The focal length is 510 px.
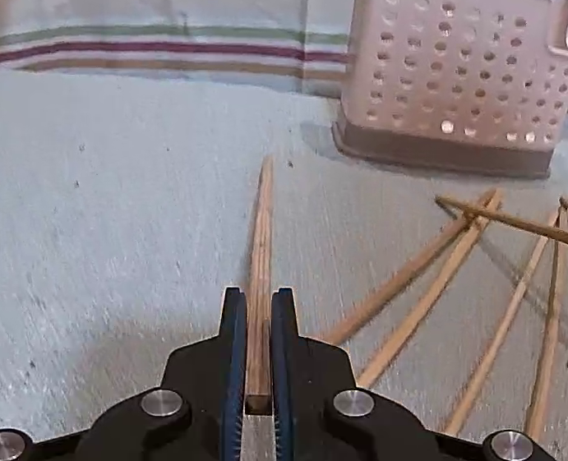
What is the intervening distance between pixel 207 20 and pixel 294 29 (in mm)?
98

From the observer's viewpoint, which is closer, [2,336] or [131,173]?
[2,336]

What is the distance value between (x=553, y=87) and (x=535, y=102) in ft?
0.06

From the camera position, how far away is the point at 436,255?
267 mm

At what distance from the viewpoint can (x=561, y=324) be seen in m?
0.23

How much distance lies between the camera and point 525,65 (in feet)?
1.06

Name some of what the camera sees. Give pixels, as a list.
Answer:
- chopstick (262, 224)

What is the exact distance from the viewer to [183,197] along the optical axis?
0.29 metres

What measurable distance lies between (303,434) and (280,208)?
0.718ft

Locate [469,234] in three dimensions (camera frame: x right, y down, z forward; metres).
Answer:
(0.109, 0.004, 0.284)

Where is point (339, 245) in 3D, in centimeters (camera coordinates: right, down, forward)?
(2.9, 0.8, 26.6)

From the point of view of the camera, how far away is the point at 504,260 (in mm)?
271

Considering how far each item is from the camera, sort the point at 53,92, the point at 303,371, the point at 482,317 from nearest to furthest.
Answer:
the point at 303,371 → the point at 482,317 → the point at 53,92

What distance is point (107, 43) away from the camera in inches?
21.33

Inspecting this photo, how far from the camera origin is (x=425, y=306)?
227mm

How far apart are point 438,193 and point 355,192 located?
60 millimetres

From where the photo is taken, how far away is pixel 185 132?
362mm

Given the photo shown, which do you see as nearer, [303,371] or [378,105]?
[303,371]
